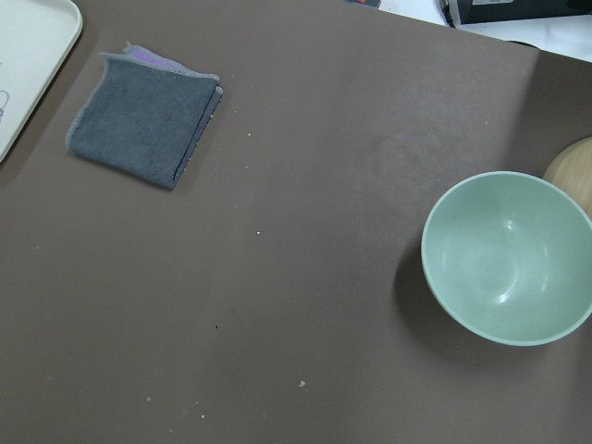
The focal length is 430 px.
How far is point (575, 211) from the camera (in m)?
0.333
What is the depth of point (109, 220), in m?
0.417
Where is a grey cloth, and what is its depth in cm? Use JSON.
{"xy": [142, 120], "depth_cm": 43.2}
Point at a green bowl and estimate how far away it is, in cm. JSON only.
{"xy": [506, 240], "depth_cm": 37.2}
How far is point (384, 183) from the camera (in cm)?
40.7
